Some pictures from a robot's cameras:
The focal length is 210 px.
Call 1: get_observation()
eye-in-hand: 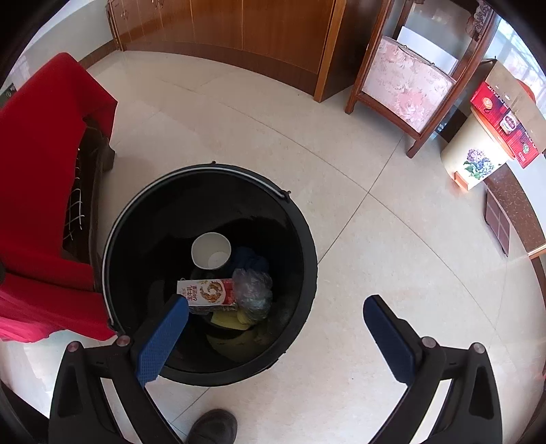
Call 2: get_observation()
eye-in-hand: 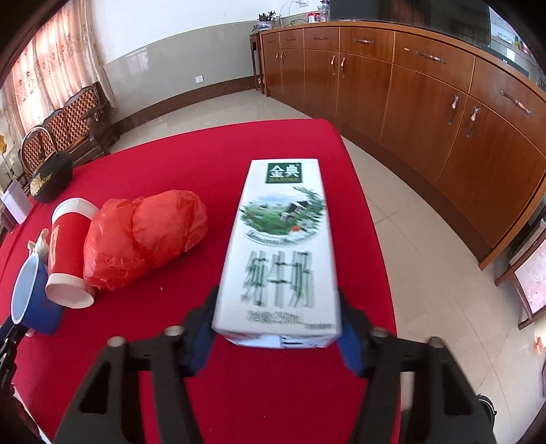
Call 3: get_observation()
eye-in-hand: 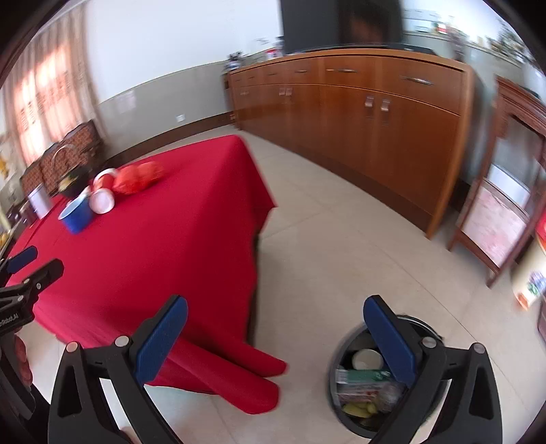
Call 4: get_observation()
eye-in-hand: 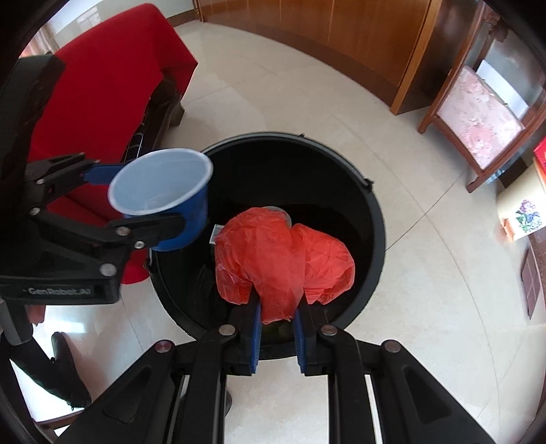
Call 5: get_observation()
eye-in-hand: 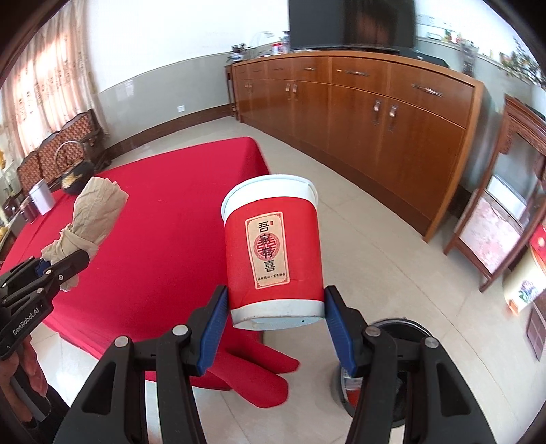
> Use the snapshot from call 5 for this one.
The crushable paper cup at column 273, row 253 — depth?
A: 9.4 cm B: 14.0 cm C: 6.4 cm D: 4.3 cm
A
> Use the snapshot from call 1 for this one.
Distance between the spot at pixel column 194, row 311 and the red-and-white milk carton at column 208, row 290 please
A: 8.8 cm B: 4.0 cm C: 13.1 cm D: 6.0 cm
D
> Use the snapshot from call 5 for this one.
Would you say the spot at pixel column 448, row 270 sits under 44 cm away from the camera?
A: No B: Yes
A
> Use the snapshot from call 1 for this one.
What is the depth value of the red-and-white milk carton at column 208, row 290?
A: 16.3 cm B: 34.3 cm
B
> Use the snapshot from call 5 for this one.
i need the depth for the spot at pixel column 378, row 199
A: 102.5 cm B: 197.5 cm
A
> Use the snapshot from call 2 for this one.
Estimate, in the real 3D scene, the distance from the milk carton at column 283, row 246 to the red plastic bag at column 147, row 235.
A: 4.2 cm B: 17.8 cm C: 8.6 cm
C
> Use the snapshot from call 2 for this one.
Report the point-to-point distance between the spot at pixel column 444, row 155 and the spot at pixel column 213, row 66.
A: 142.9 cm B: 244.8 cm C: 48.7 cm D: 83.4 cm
B
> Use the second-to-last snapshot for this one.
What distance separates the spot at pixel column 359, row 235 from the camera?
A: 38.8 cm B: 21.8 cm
B
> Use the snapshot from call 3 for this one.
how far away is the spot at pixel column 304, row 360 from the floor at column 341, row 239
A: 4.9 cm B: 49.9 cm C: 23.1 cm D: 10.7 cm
B
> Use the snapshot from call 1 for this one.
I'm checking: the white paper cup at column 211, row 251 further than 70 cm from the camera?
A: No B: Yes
A
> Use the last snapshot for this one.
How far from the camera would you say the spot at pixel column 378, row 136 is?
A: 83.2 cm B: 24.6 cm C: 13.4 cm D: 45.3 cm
A
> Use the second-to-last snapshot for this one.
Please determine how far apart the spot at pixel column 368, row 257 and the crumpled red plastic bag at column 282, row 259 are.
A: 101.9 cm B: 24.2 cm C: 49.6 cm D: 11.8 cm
D
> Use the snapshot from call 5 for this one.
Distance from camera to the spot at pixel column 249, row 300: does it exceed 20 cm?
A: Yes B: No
B
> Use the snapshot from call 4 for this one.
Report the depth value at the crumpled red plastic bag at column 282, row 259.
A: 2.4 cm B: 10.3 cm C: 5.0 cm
B
